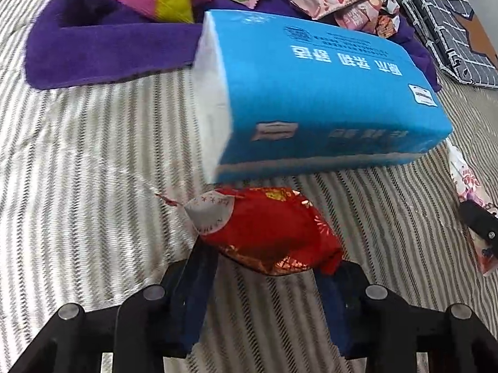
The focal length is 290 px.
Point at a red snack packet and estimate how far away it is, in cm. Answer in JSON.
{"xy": [269, 230], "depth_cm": 8.7}
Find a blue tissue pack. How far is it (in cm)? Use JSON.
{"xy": [291, 95], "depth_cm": 12.5}
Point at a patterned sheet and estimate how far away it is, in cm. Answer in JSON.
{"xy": [24, 207], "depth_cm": 11.5}
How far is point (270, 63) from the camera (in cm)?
13.0
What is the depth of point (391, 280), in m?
0.160
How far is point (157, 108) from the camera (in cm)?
17.1
